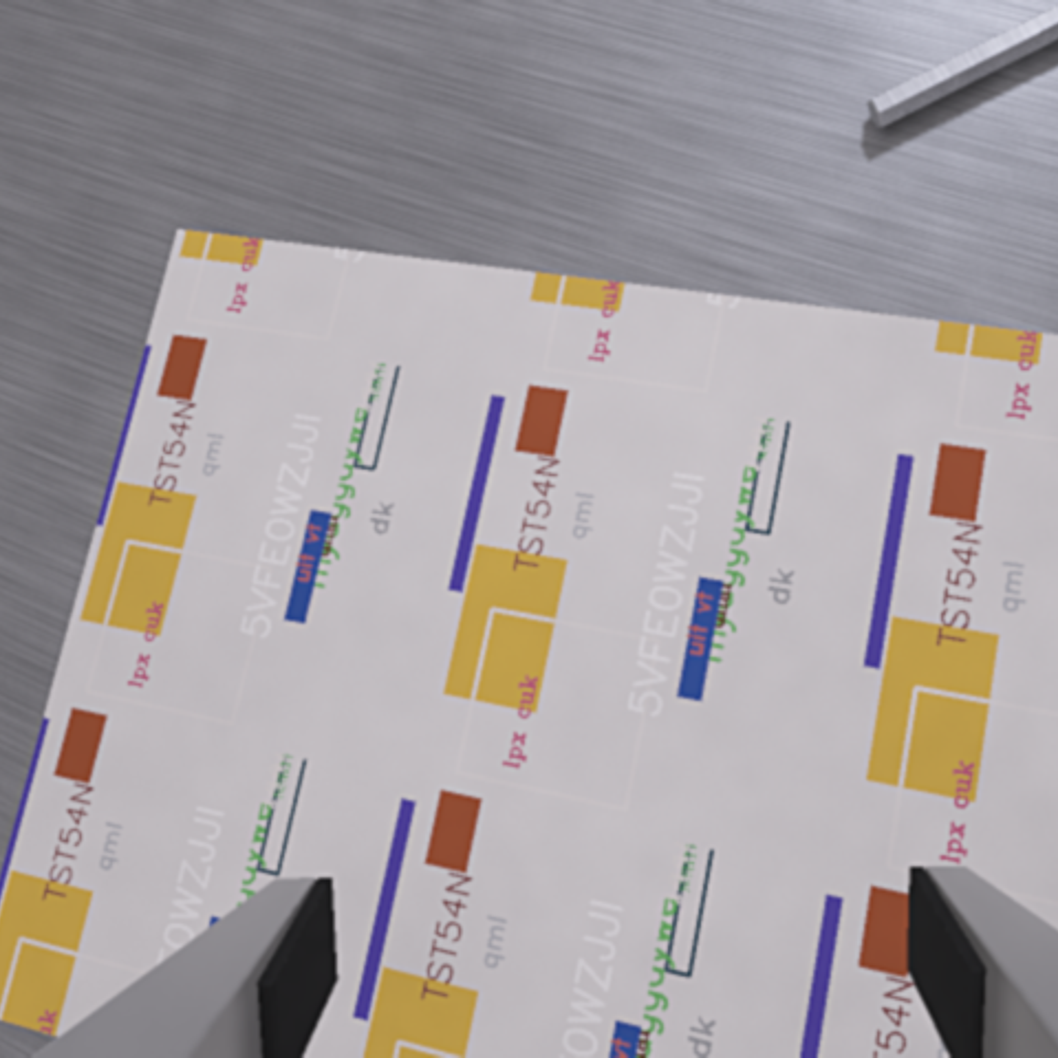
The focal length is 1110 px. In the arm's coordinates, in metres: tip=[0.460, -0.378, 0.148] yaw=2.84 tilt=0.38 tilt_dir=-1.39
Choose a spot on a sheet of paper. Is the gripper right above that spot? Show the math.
Sheet of paper: at (668, 660)
Spot straight below the gripper: (704, 850)
Offset right in the image ≈ -0.007 m
Offset up in the image ≈ 0.044 m
Image right, in the arm's axes = (cos(yaw), sin(yaw)) = (cos(2.84), sin(2.84)) = (-0.955, 0.297)
Image up, in the arm's axes = (-sin(yaw), cos(yaw)) = (-0.297, -0.955)
Move = offset right * image right + offset up * image up = -0.007 * (-0.955, 0.297) + 0.044 * (-0.297, -0.955) = (-0.006, -0.044) m
New position = tip + move = (0.460, -0.378) + (-0.006, -0.044) = (0.454, -0.422) m
Distance to move = sqrt((-0.006)^2 + (-0.044)^2) = 0.044 m
Lined up (within 0.02 m)? 0.044 >= 0.02, so no
